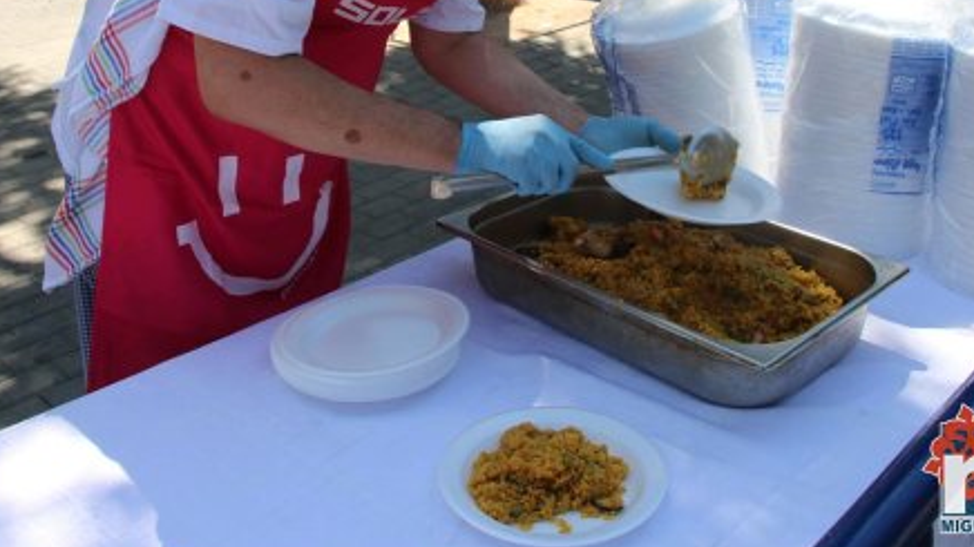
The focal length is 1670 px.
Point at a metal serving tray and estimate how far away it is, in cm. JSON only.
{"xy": [657, 331], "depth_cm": 173.9}
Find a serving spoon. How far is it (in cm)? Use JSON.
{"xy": [691, 164], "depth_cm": 188.5}
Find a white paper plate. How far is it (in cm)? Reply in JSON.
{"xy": [581, 528], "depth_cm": 154.7}
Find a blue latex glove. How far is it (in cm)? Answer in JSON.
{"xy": [528, 152], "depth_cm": 181.1}
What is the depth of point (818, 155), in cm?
205.0
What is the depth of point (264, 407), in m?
1.746
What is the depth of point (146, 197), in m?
1.958
